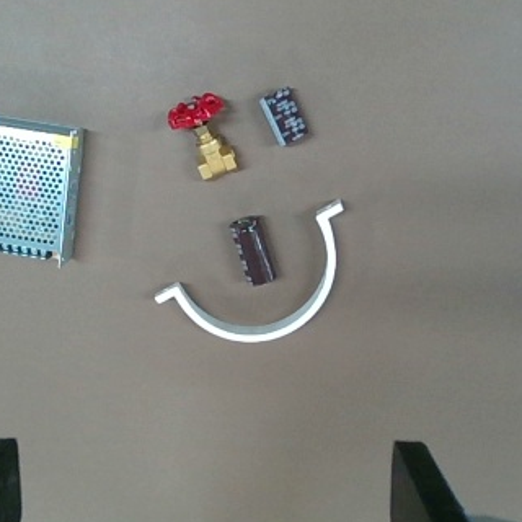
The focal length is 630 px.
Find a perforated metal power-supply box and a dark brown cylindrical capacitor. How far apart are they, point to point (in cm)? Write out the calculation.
Perforated metal power-supply box: pixel (20, 181), depth ≈ 58.0 cm
Dark brown cylindrical capacitor: pixel (248, 234), depth ≈ 59.1 cm
Gap in the image plane ≈ 21.5 cm
Depth gap = 59.1 − 58.0 = 1.1 cm
Straight-line distance = √(gap in the image plane² + depth gap²) = √(21.5² + 1.1²) = 21.5 cm
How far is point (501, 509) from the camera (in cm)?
66.0
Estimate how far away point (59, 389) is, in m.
0.66
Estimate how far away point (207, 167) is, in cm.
58.0
